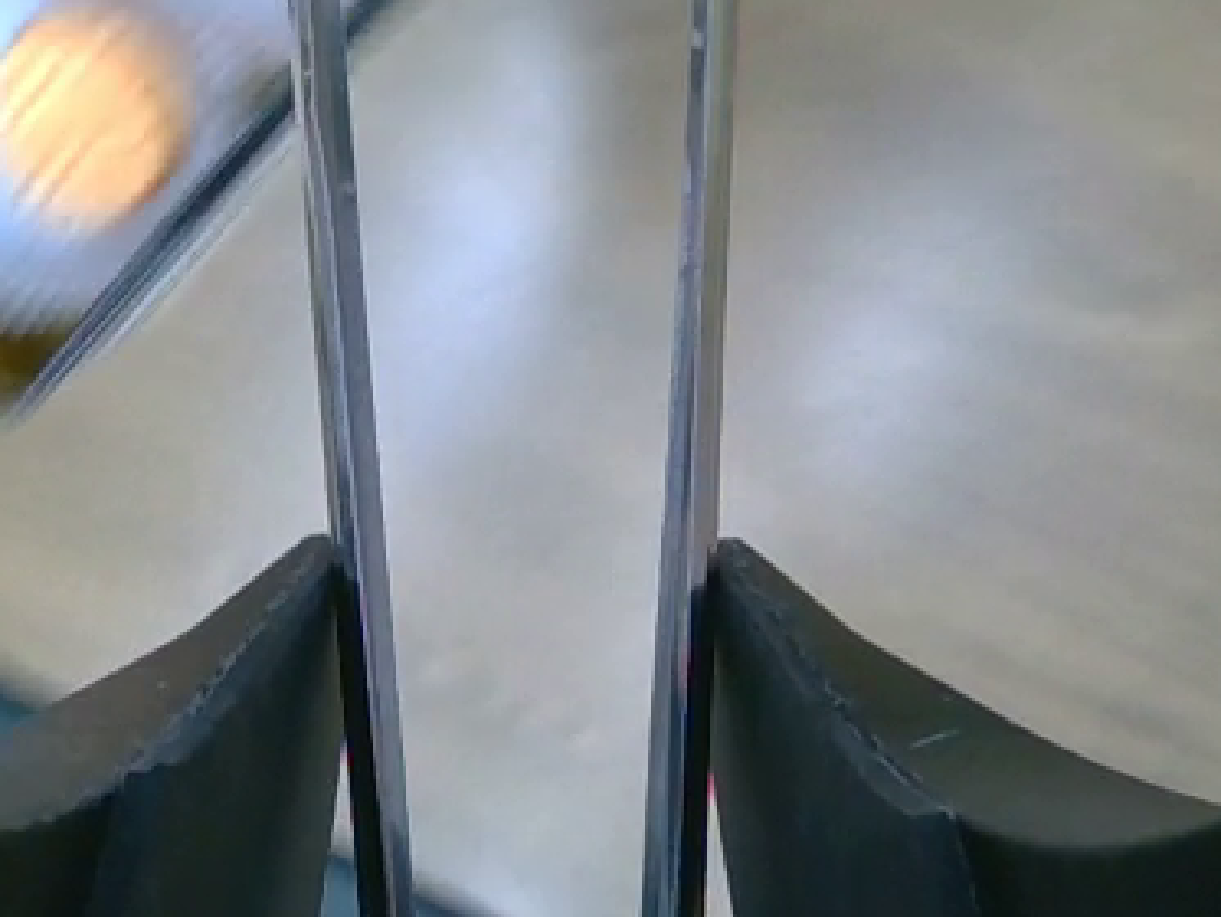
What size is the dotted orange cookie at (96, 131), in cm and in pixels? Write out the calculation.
Actual size: about 4.6 cm
Opposite edges: (27, 26), (143, 201)
Size in the image = sqrt((143 - 27)^2 + (201 - 26)^2) = 210 px
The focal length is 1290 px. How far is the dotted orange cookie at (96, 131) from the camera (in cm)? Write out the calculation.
Depth = focal length * actual size / size in the image = 1290 * 4.6 / 210 = 28.3 cm
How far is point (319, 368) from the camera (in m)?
0.326
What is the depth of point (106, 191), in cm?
30.4
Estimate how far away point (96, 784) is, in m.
0.072
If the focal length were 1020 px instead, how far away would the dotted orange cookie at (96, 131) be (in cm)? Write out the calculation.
Depth = focal length * actual size / size in the image = 1020 * 4.6 / 210 = 22.3 cm
